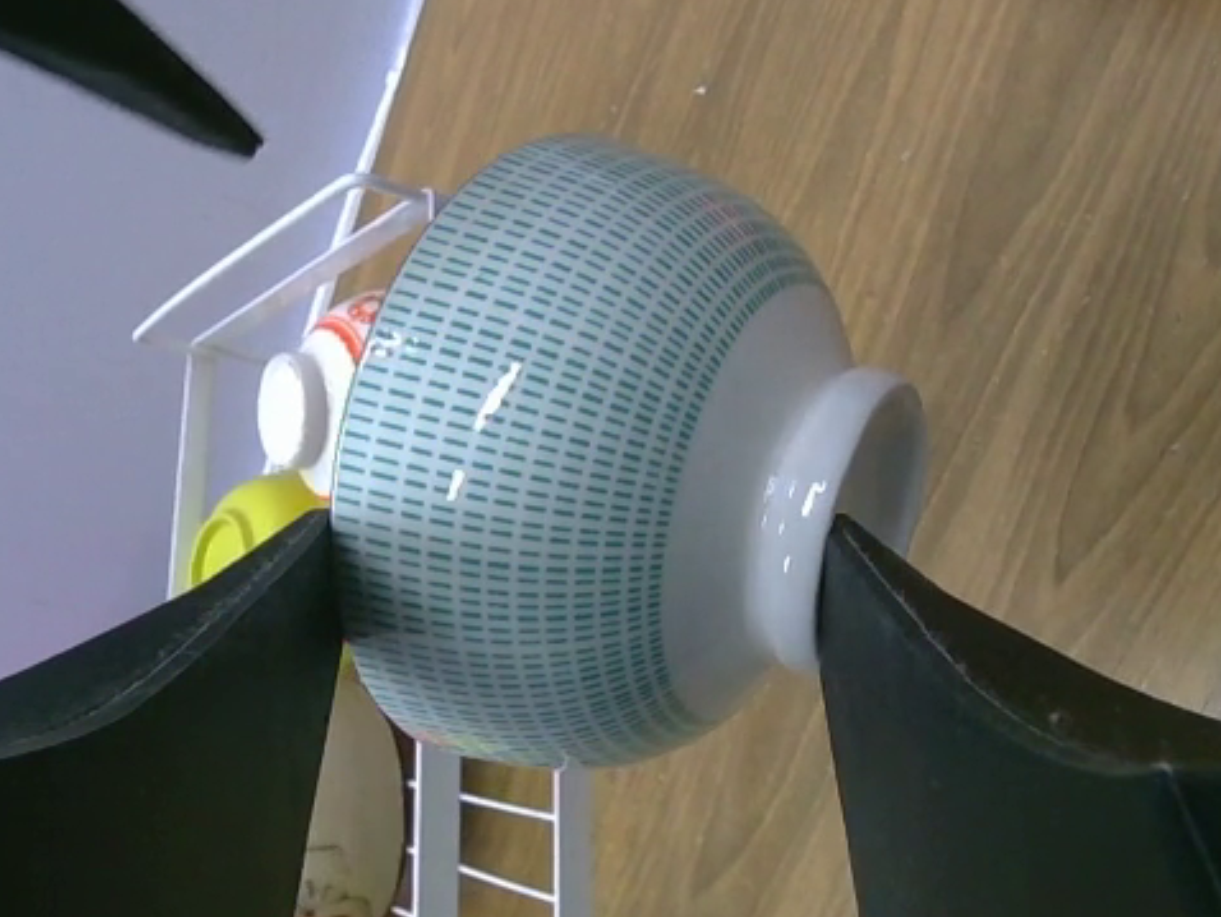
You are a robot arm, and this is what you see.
Q: Measuring sideways from the dish rack at <215, 348>, which edge of the frame, right or left, could a ruler reach only in the longest distance?
A: Right.
Q: Of left or right, which half of the picture contains the part of the dish rack at <215, 348>?
A: Left.
